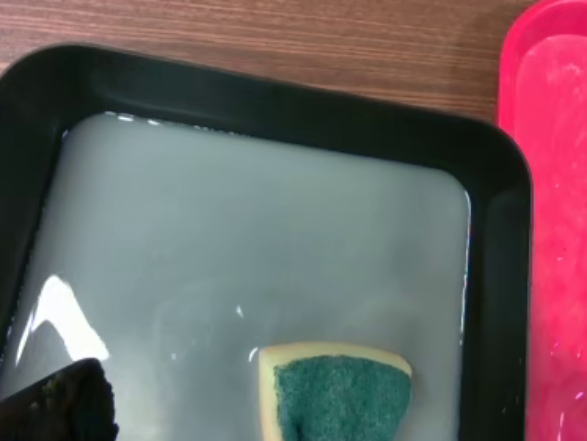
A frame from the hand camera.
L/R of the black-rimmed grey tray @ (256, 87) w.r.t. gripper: left
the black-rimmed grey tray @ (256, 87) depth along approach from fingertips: 10.9 centimetres
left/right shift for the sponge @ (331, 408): left by 1.1 centimetres
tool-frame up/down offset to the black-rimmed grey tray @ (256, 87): up by 3.1 centimetres
